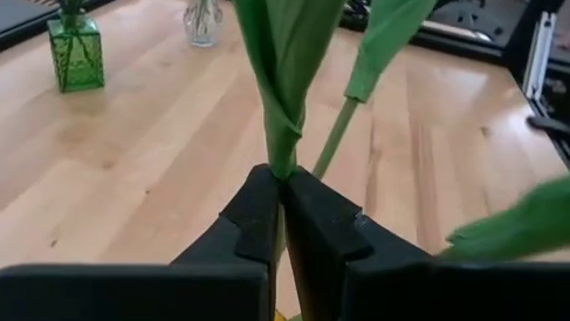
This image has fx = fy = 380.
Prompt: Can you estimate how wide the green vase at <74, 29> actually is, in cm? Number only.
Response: 5.3

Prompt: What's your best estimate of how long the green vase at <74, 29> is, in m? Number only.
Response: 0.087

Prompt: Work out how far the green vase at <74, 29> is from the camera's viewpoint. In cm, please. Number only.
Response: 44.4

